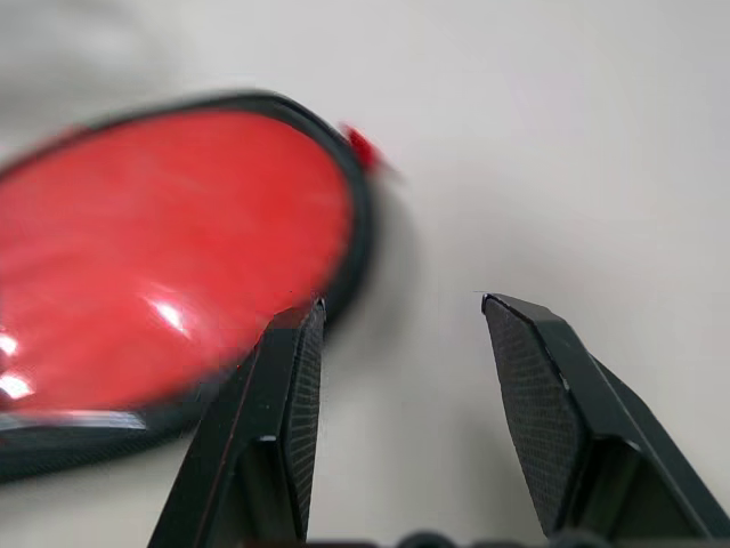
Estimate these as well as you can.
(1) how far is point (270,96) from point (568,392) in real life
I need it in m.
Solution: Approximately 0.21 m
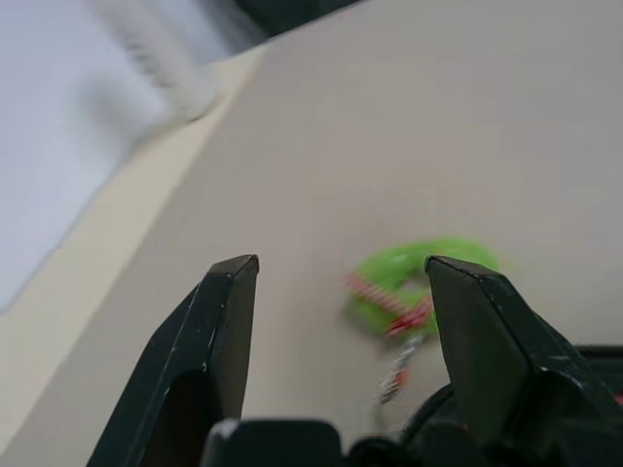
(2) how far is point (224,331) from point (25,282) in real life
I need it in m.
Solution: Approximately 0.63 m
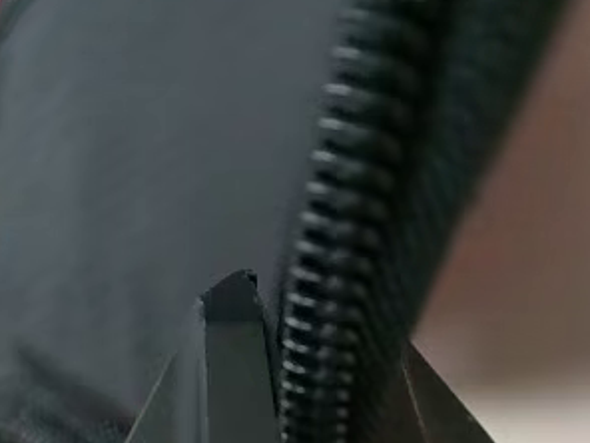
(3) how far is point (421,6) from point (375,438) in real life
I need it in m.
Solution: Approximately 0.04 m
